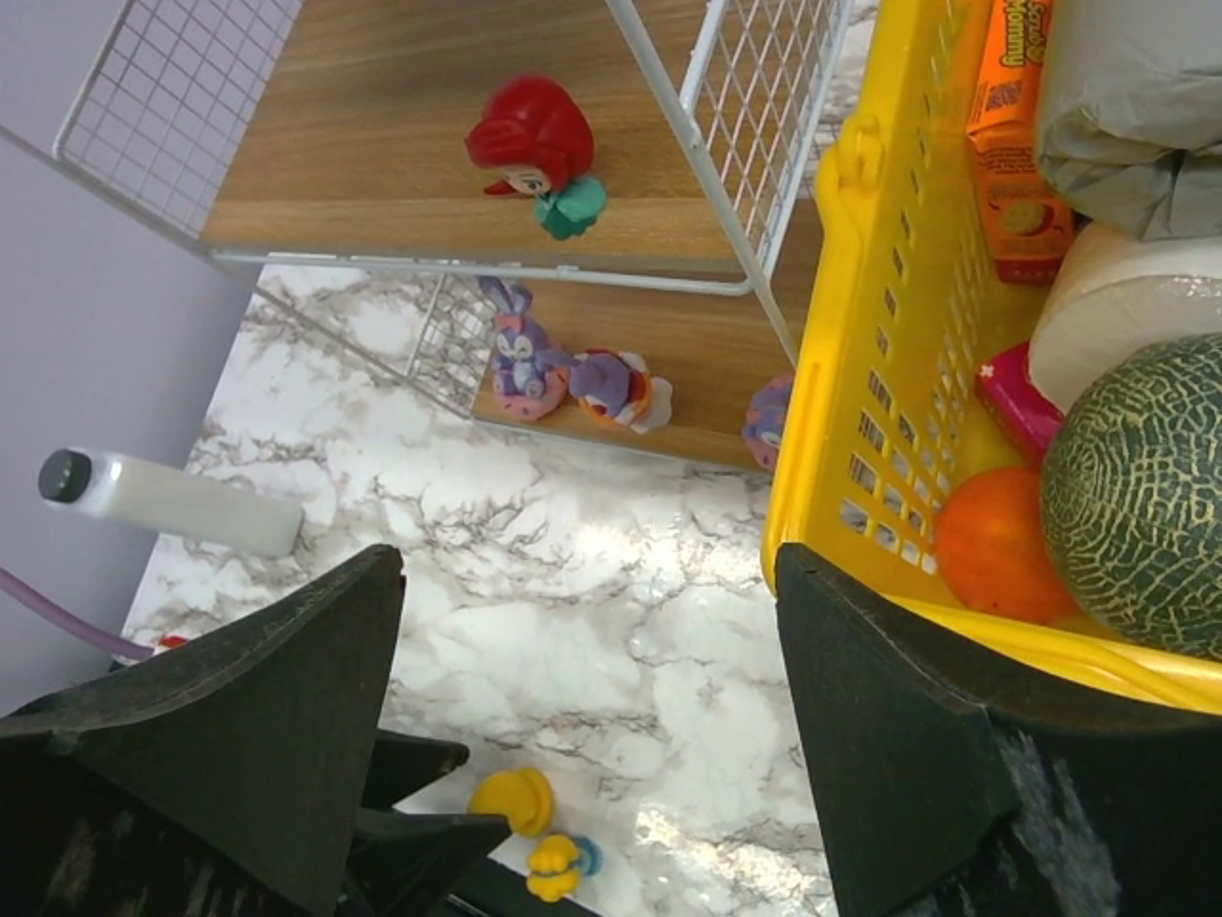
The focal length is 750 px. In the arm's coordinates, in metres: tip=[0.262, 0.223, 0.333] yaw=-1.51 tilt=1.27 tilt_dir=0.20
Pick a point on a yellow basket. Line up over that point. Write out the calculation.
Yellow basket: pixel (888, 428)
Going straight down, the gripper lands at: (846, 682)
Gap right in the picture ≈ 0.052 m
Gap up in the picture ≈ 0.074 m
Picture right, in the arm's axes = (cos(yaw), sin(yaw)) = (cos(-1.51), sin(-1.51)) = (0.061, -0.998)
Picture up, in the arm's axes = (-sin(yaw), cos(yaw)) = (0.998, 0.061)
Move = gap right × picture right + gap up × picture up = 0.052 × (0.061, -0.998) + 0.074 × (0.998, 0.061) = (0.077, -0.047) m
New position = tip + move = (0.262, 0.223) + (0.077, -0.047) = (0.339, 0.176) m
Distance to move = √(0.077² + (-0.047)²) = 0.090 m
Lined up already (within 0.02 m)? 0.090 ≥ 0.02, so no
